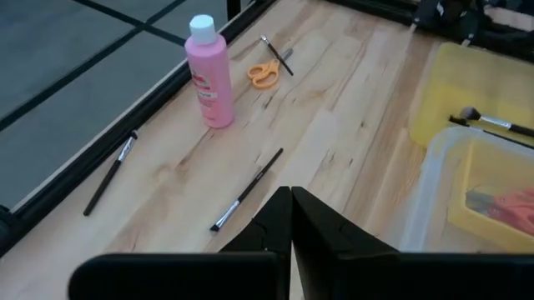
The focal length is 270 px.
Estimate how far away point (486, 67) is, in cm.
51.9
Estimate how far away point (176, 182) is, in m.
0.372
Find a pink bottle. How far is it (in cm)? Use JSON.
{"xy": [206, 42], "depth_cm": 31.1}
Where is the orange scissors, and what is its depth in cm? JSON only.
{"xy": [262, 73], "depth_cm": 49.1}
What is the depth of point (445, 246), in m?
0.330
